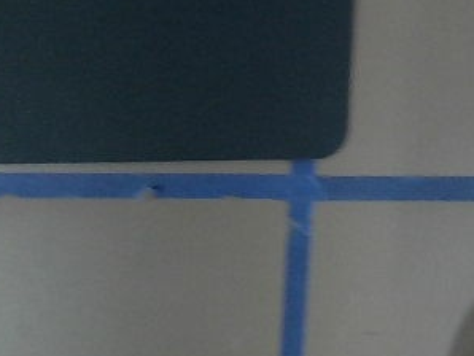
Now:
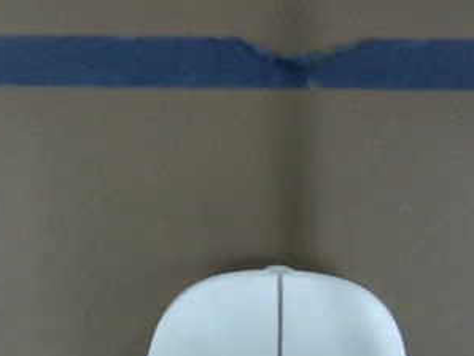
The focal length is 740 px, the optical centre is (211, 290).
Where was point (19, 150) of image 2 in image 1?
[438, 233]
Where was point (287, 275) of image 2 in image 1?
out of view
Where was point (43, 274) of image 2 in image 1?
[440, 297]
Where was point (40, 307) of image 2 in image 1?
[436, 315]
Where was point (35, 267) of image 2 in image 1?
[437, 294]
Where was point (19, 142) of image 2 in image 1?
[439, 229]
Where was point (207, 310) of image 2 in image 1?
out of view
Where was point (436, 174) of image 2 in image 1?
out of view
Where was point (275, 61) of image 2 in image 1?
out of view
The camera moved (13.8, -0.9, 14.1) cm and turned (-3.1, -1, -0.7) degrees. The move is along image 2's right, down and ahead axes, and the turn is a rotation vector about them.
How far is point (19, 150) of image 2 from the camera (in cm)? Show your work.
Same point in image 1: (438, 233)
Lens distortion: small
With the camera's turn undone = (438, 233) rotated by (3.1, 1, 0.7) degrees = (454, 195)
Shift in x = 454 - 19 = 435 px
Pixels from centre = 454 - 211 = 243 px
Depth = (focal length * move right - pixels from centre * move ahead) / shift = (740 * 13.8 - 243 * 14.1) / 435 = (10212 - 3426.3) / 435 = 6785.7 / 435 = 15.6 cm
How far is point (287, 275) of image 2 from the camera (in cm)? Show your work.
Same point in image 1: out of view, so can't triangulate
Estimated depth ~ 15.3 cm
